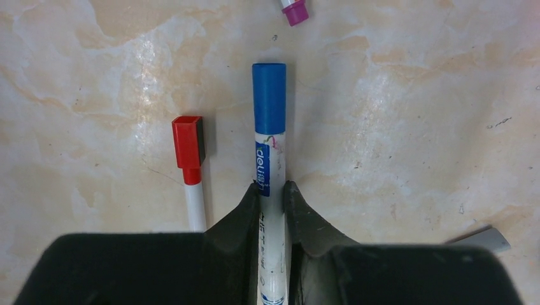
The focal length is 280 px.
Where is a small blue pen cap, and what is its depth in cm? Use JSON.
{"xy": [269, 72], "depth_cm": 11.4}
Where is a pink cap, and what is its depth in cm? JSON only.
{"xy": [298, 16], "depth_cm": 11.4}
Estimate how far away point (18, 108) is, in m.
0.14
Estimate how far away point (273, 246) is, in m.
0.15
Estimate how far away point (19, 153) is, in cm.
14.6
